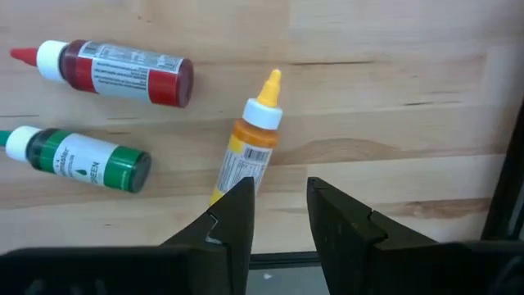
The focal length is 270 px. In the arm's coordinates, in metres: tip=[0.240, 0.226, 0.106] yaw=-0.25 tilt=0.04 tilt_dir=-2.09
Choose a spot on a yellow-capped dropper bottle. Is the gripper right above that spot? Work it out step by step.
Yellow-capped dropper bottle: pixel (248, 147)
Going straight down, the gripper lands at: (277, 124)
Offset right in the picture ≈ -0.020 m
Offset up in the picture ≈ -0.014 m
Picture right, in the arm's axes = (cos(yaw), sin(yaw)) = (cos(-0.25), sin(-0.25)) = (0.969, -0.247)
Picture up, in the arm's axes = (-sin(yaw), cos(yaw)) = (0.247, 0.969)
Move = offset right × picture right + offset up × picture up = -0.020 × (0.969, -0.247) + (-0.014) × (0.247, 0.969) = (-0.023, -0.009) m
New position = tip + move = (0.240, 0.226) + (-0.023, -0.009) = (0.217, 0.217) m
Length of the move = √((-0.023)² + (-0.009)²) = 0.025 m
Lined up (within 0.02 m)? 0.025 ≥ 0.02, so no
